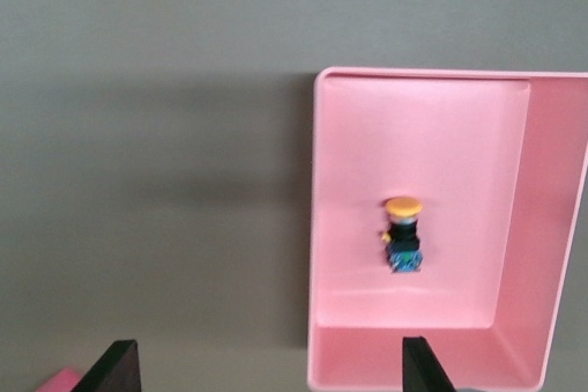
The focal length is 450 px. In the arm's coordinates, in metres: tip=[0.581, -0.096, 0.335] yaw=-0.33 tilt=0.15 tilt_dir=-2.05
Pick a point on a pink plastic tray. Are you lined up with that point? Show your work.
Pink plastic tray: at (489, 146)
Where the gripper would land: (294, 155)
Error right in the image ~ 0.213 m
Error up in the image ~ 0.008 m
Image right, in the arm's axes = (cos(yaw), sin(yaw)) = (cos(-0.33), sin(-0.33)) = (0.946, -0.324)
Image up, in the arm's axes = (-sin(yaw), cos(yaw)) = (0.324, 0.946)
Move = error right * image right + error up * image up = 0.213 * (0.946, -0.324) + 0.008 * (0.324, 0.946) = (0.204, -0.061) m
New position = tip + move = (0.581, -0.096) + (0.204, -0.061) = (0.785, -0.157) m
Distance to move = sqrt(0.204**2 + (-0.061)**2) = 0.213 m
Lined up (within 0.02 m)? 0.213 >= 0.02, so no
